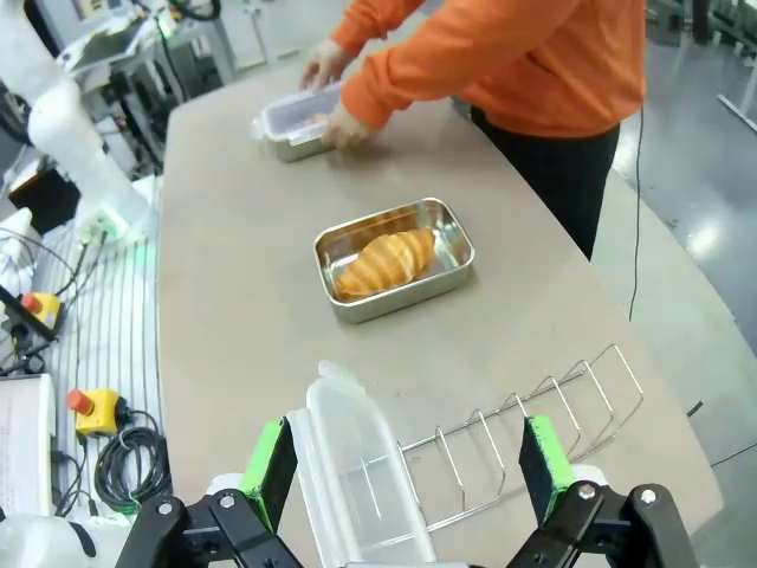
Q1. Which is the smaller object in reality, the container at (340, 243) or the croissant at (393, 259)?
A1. the croissant

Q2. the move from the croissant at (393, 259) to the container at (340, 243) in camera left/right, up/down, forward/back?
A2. 6.8 cm left, 2.8 cm up and 6.4 cm forward

